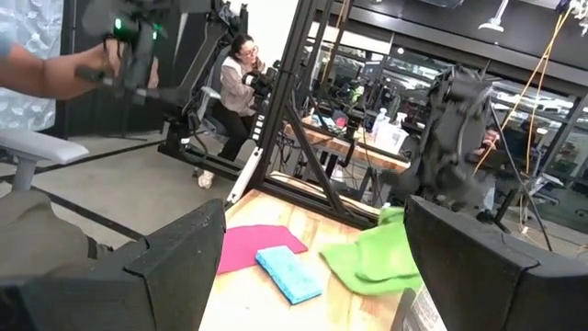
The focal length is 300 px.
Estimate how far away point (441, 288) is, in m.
0.087
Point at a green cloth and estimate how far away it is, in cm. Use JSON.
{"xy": [372, 265], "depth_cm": 56.8}
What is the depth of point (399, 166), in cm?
171.7
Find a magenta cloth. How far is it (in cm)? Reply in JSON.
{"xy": [248, 239], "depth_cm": 54.0}
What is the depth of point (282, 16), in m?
3.307
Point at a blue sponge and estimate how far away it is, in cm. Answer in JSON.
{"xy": [299, 286], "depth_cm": 43.9}
